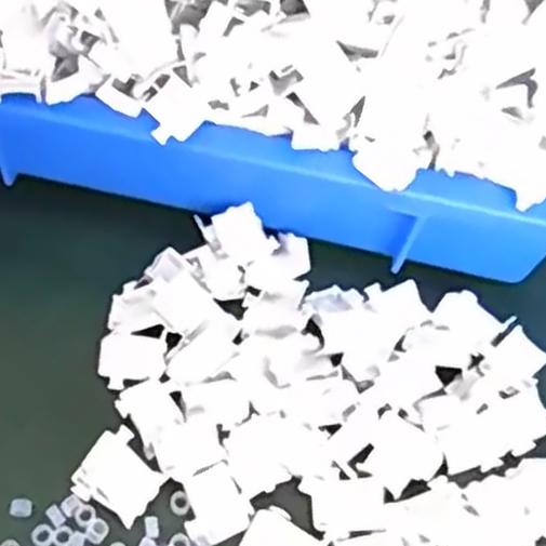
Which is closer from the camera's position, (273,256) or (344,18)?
(344,18)

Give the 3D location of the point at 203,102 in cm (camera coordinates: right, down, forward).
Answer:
(-3.1, -7.5, 35.0)

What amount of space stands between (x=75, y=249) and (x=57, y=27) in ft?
0.43

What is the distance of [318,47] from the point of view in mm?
350

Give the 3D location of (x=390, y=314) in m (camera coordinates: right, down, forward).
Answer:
(0.057, 0.020, 0.410)

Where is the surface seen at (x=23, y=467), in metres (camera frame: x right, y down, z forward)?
(-0.131, 0.102, 0.410)

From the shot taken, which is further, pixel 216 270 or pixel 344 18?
pixel 216 270

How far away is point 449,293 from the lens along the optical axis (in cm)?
40.9

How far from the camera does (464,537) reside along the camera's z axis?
13.93 inches

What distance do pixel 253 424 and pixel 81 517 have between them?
3.38 inches

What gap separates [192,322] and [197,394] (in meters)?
0.04

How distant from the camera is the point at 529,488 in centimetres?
36.7

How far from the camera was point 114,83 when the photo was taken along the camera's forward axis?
367 mm

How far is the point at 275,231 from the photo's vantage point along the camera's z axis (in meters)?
0.42

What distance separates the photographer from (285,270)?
417 mm

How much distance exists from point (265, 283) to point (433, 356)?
0.09 meters

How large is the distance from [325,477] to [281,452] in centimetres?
2.2

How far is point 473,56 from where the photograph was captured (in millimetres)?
372

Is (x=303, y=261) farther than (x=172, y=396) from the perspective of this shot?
Yes

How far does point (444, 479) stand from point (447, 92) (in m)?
0.17

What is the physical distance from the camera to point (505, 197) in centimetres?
35.9
